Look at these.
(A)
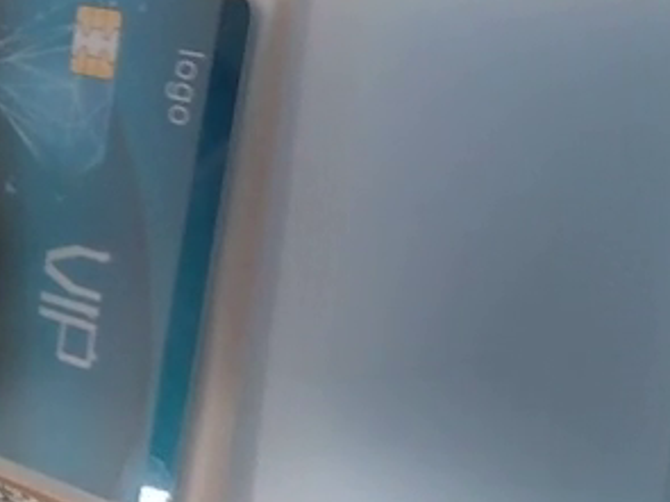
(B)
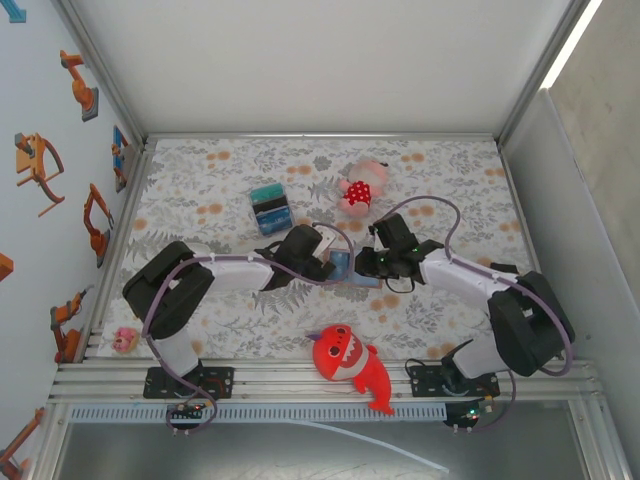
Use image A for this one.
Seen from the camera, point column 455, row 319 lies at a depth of 12.7 cm.
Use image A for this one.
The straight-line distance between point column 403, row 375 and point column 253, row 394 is 2.4 cm.
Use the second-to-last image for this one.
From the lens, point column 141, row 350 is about 14.2 cm away.
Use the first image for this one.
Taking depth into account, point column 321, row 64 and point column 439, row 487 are 6.2 cm apart.
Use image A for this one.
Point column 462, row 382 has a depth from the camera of 12.7 cm.
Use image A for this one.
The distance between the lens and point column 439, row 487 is 12.9 cm.
